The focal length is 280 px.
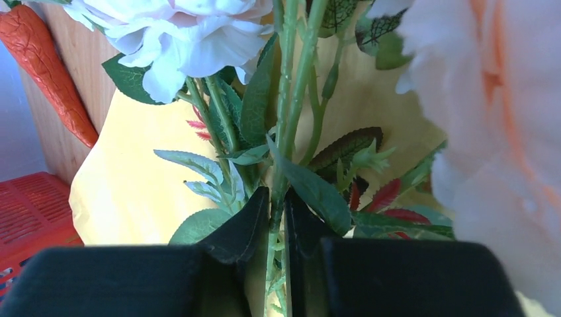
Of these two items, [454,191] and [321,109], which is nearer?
[454,191]

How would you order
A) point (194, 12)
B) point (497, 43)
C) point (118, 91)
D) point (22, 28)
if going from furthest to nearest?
point (22, 28) → point (118, 91) → point (194, 12) → point (497, 43)

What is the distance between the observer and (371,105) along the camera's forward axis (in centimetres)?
10.9

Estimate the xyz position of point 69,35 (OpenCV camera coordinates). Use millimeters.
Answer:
(-184, -107, 248)

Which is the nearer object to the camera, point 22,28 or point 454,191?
point 454,191

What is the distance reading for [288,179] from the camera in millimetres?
117

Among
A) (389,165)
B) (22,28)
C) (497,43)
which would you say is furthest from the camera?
(22,28)

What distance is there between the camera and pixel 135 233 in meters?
0.32

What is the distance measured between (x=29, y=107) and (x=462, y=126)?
24.21 inches

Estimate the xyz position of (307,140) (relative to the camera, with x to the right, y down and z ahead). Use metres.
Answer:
(0.014, -0.008, 0.134)

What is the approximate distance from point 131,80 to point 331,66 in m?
0.09

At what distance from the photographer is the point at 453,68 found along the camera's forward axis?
0.252ft

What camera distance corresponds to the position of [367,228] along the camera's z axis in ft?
0.36

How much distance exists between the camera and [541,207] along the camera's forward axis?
0.228ft

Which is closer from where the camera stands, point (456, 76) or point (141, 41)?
point (456, 76)

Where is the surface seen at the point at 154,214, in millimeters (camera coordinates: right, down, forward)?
(-123, 57, 283)

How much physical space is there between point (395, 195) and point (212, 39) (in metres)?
0.09

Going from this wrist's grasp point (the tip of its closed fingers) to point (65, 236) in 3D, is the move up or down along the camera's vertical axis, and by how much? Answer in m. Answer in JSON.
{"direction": "down", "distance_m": 0.092}

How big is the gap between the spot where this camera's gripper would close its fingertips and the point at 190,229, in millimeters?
76

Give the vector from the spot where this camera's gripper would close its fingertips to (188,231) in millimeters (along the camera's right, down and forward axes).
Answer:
(-55, 33, 45)

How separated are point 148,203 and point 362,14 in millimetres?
261

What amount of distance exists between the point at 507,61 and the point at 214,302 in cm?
8.5

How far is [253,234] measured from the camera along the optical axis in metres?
0.08

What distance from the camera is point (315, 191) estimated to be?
0.11m

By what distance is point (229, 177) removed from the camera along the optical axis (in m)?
0.15

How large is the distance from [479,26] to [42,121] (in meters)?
0.57

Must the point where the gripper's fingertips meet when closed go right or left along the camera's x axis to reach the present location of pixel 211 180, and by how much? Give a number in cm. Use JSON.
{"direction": "left", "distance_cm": 3.0}
